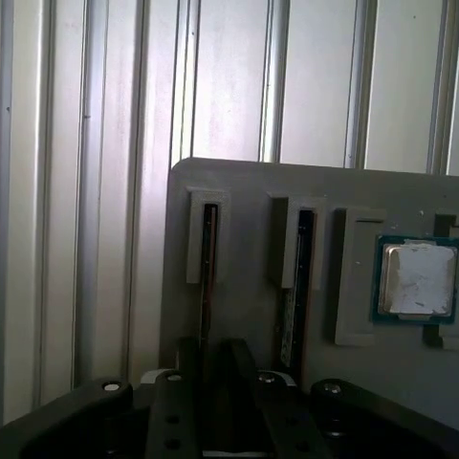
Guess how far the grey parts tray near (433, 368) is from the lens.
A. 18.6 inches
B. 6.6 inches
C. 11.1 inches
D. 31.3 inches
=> B
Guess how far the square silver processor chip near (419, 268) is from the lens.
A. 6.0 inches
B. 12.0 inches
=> A
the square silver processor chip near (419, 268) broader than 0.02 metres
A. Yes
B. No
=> A
